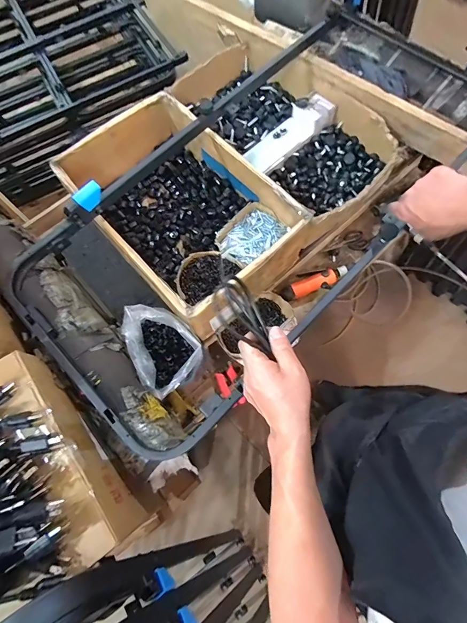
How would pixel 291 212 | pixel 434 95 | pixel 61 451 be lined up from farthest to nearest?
pixel 434 95, pixel 291 212, pixel 61 451

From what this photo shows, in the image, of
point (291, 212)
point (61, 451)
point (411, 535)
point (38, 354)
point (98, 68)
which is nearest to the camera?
point (411, 535)

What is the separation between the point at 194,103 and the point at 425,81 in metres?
0.61

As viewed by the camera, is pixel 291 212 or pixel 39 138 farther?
pixel 39 138

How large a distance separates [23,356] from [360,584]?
21.80 inches

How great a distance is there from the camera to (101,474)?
527mm

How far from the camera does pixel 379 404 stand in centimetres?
58.7

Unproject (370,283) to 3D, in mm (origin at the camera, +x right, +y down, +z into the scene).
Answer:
(605, -124, 1473)

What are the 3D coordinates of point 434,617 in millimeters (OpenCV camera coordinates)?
(131, 200, 218)

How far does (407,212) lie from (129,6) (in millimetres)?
1855

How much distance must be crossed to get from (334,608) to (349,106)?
1000mm

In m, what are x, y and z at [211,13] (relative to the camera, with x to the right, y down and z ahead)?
(-0.063, -0.848, 0.948)

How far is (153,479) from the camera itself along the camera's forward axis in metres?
0.57

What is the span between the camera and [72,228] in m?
0.68

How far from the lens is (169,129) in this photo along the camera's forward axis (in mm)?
946

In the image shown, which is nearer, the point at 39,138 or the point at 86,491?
the point at 86,491

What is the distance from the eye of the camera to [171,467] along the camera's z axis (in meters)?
0.57

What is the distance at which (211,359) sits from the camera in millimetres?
822

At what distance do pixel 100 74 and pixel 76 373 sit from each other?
1916mm

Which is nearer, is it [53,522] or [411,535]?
[411,535]

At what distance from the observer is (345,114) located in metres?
0.89

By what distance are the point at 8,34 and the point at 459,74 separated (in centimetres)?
203.0

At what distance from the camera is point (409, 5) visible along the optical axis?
116.0cm
